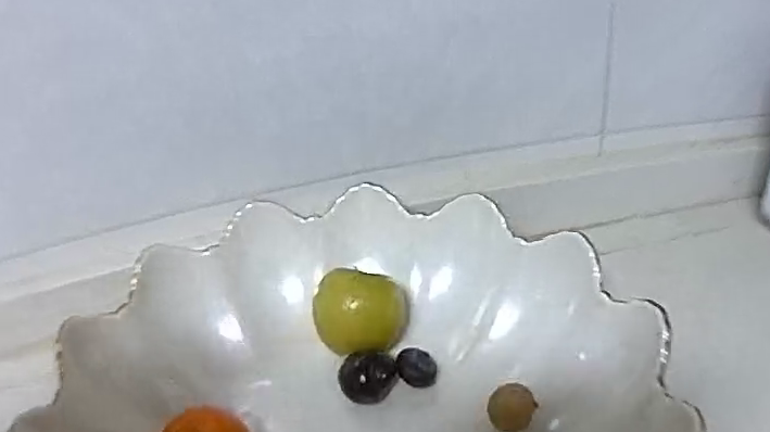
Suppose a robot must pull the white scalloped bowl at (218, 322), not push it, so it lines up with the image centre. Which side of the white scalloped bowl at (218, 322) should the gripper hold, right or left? right
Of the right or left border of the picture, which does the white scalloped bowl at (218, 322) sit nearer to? left
